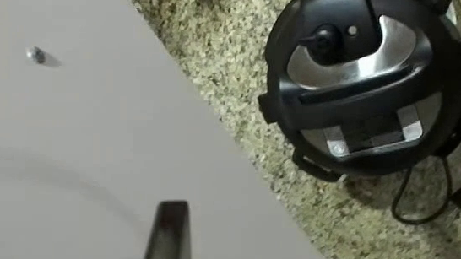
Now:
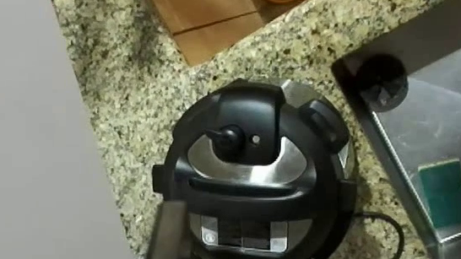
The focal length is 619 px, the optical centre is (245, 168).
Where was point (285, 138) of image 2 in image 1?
[384, 17]
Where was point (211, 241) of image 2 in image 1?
[341, 152]
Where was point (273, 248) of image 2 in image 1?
[409, 137]
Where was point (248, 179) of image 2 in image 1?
[358, 74]
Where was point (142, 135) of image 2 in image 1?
[237, 75]
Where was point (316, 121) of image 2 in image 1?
out of view
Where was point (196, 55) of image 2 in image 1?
out of view
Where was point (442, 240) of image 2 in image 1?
out of view
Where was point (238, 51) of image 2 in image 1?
out of view
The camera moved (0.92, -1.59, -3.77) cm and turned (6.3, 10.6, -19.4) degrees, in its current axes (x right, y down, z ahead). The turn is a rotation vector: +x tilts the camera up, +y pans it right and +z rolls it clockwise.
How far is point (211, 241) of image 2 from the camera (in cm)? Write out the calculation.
Match in image 1: (341, 152)
Lens distortion: small
Without the rotation = (341, 152) rotated by (-6.3, -10.6, 19.4) degrees = (216, 232)
Shift in y = 232 − 241 = -9 px, too small to triangulate
Depth by eye ≈ 76.9 cm
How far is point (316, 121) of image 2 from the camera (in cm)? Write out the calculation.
Match in image 1: out of view, so can't triangulate
Depth by eye ≈ 74.6 cm
